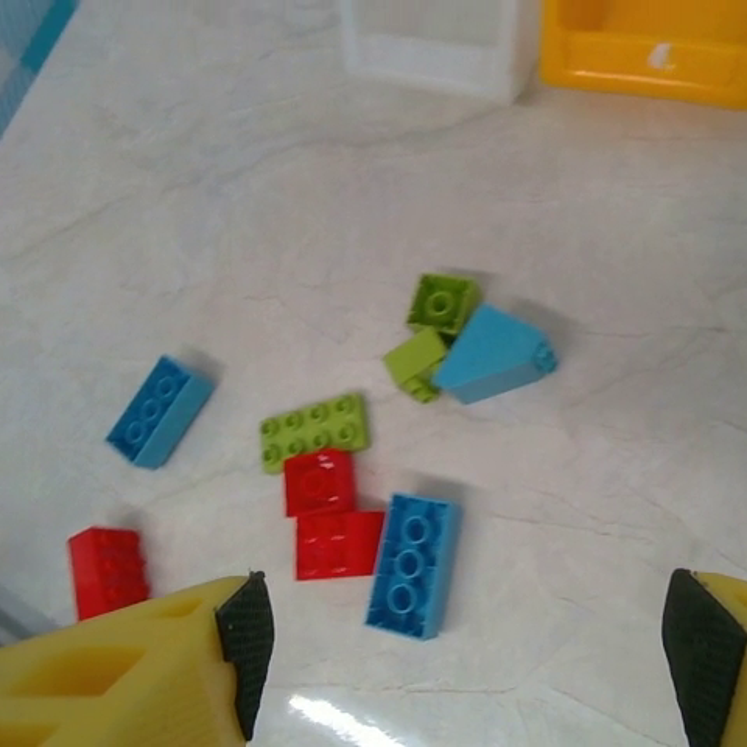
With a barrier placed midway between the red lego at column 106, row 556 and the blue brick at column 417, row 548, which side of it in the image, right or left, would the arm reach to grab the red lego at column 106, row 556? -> left
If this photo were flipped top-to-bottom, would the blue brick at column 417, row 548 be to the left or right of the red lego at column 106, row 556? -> right
